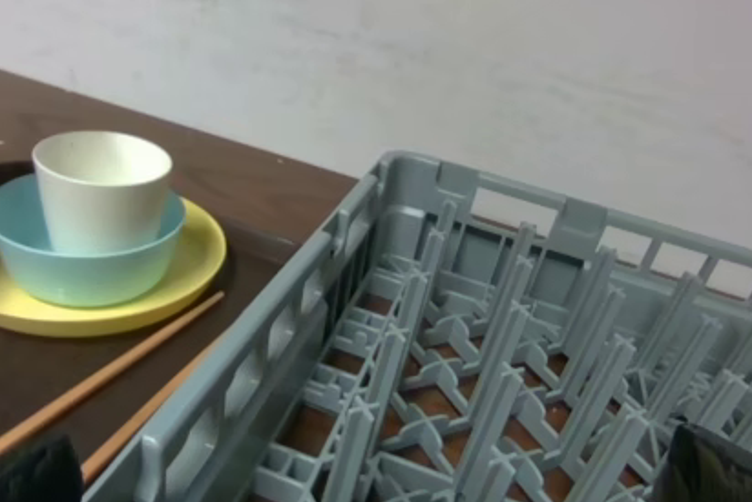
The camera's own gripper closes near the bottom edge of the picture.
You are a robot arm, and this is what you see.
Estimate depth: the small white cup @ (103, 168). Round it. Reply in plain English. It's roughly 37 centimeters from the lens.
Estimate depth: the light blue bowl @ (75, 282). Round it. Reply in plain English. It's roughly 34 centimeters from the lens.
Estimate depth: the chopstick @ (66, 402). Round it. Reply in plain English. It's roughly 30 centimeters from the lens.
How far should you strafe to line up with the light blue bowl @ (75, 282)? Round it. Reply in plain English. Close to 17 centimeters left.
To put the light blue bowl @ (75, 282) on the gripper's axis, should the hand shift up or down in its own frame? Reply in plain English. Move the gripper down.
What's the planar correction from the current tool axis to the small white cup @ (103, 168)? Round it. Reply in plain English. Go 16 centimeters left and 3 centimeters down.
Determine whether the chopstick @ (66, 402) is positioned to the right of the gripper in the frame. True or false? false
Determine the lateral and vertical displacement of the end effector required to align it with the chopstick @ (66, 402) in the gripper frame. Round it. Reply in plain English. The gripper should go 15 centimeters left and 12 centimeters down.
